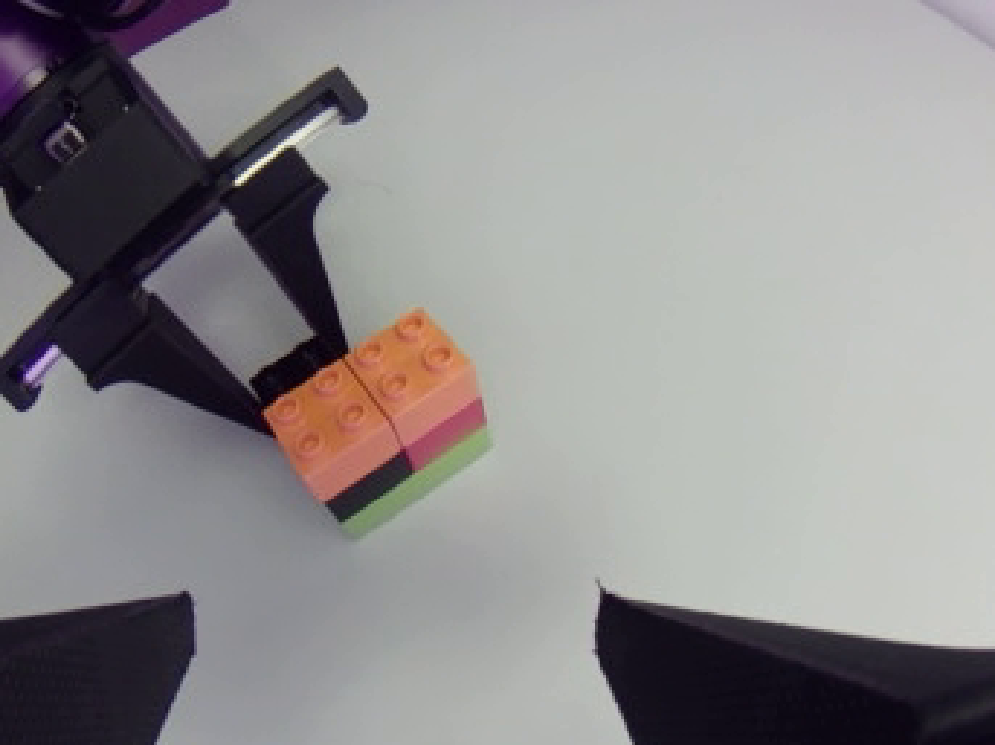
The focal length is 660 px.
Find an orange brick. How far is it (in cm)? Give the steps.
Pixel: (329, 427)
Edge pixels: (302, 386), (362, 475)
Size in the image = √((362 − 302)² + (475 − 386)²) = 107 px
Physical size ≈ 3.5 cm
Depth = focal length × physical size / size in the image = 660 × 3.5 / 107 = 21.6 cm
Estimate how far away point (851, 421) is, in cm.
22.0
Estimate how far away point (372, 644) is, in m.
0.225
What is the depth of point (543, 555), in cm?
22.7
